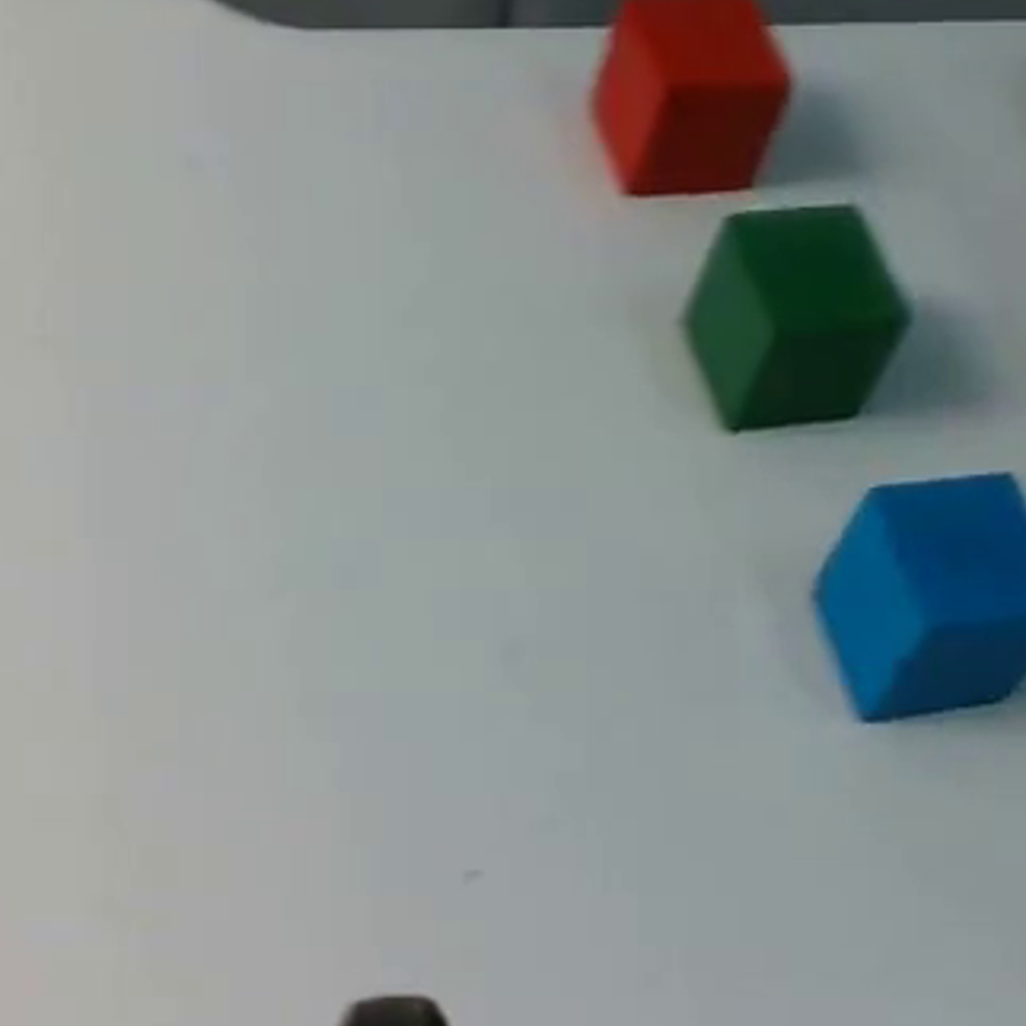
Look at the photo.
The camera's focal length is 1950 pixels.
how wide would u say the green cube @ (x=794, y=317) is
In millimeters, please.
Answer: 75 millimeters.
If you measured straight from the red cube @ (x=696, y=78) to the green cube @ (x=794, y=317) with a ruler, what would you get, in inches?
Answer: 4.3 inches.
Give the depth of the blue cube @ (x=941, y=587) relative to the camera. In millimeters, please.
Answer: 546 millimeters.
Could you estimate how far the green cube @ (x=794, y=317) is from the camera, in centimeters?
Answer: 60.0 centimeters.
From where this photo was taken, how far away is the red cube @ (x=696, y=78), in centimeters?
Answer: 65.8 centimeters.
